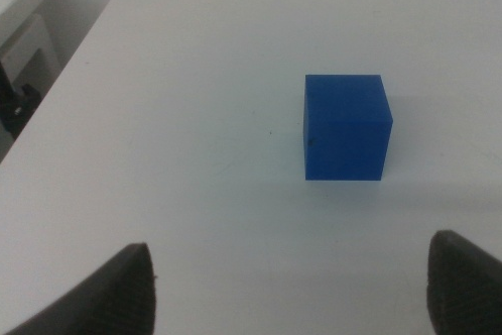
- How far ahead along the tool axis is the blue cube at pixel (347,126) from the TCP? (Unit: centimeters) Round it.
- about 14 cm
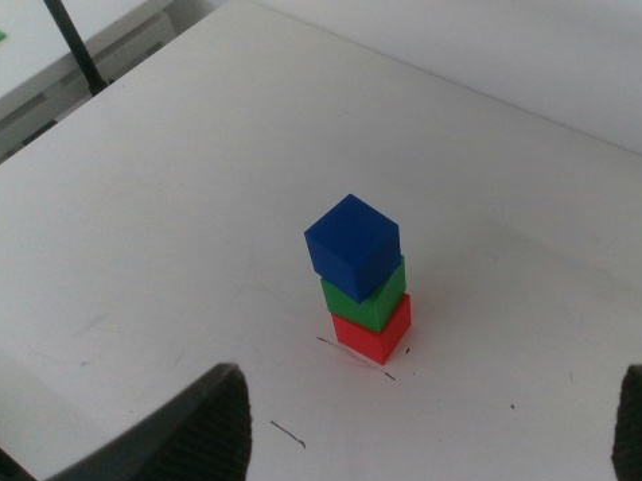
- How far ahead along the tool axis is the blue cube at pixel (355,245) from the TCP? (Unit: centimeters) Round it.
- about 31 cm
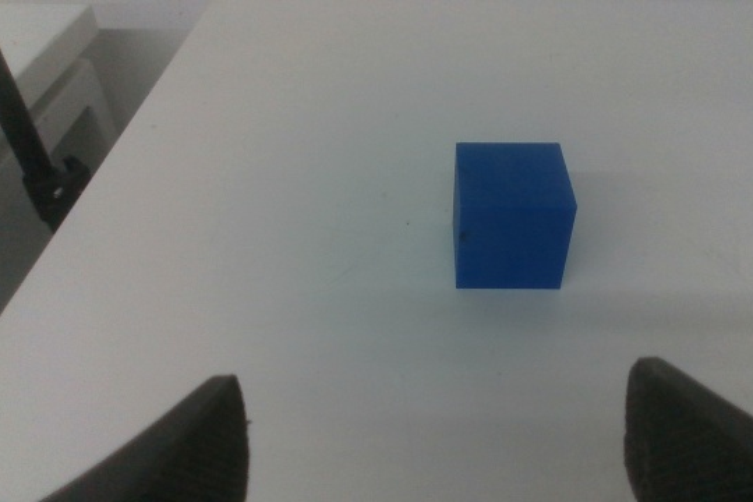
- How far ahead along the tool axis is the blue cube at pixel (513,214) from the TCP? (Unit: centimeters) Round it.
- about 14 cm
